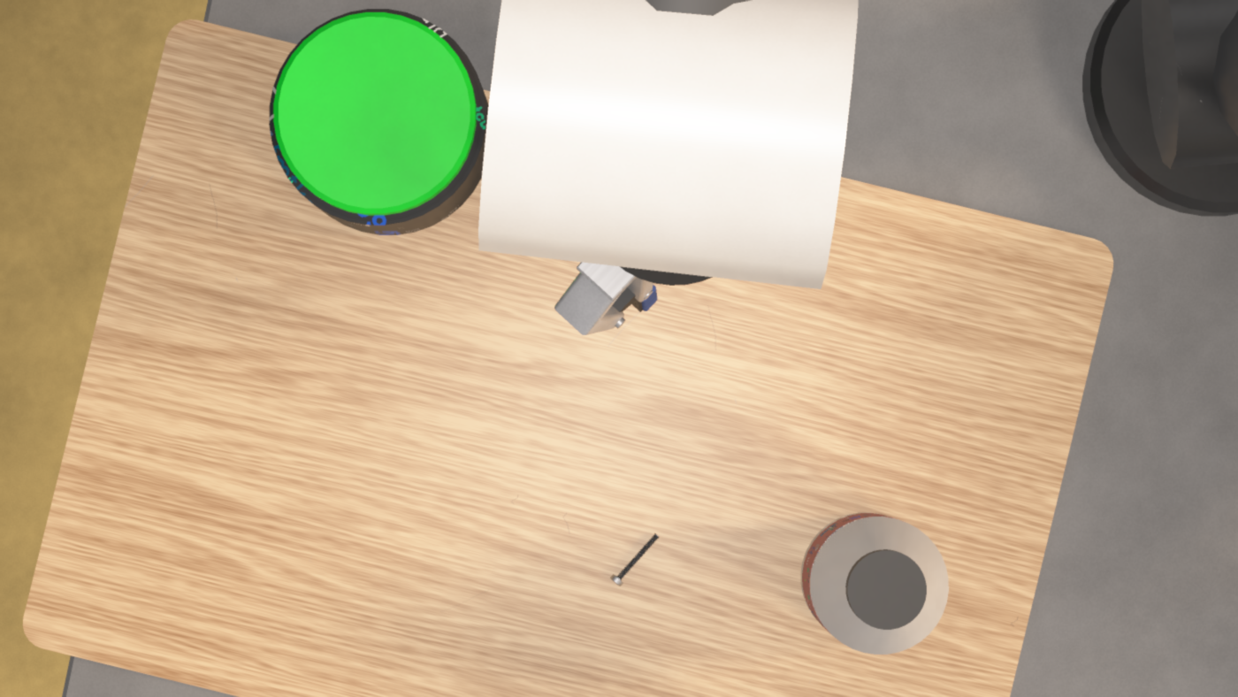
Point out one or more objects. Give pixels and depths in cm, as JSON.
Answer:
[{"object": "bottle", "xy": [875, 583], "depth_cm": 147.5}, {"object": "bolt", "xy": [637, 557], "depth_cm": 160.3}]

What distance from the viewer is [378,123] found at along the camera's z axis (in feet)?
4.938

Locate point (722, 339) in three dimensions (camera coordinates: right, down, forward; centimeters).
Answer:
(4.3, -0.4, 160.8)

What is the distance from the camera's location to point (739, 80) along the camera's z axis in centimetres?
119.7

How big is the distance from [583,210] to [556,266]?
398 mm

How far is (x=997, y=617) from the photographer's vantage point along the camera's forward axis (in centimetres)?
160.6

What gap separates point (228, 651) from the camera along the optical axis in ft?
5.268

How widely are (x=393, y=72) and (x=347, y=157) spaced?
0.037 metres

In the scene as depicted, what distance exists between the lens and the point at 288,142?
1.505 metres

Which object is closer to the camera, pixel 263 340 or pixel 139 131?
pixel 263 340

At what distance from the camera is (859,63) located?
1.613 m

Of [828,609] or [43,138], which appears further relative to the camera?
[43,138]

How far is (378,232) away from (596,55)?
395 millimetres

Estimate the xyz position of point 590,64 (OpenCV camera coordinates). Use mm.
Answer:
(-9, -87, 1197)

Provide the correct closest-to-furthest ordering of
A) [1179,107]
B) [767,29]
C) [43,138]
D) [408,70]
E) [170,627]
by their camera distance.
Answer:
1. [767,29]
2. [1179,107]
3. [408,70]
4. [170,627]
5. [43,138]

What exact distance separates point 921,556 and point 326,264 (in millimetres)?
284

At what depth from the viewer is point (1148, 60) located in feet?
4.847

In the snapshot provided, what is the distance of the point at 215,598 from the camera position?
1606 millimetres
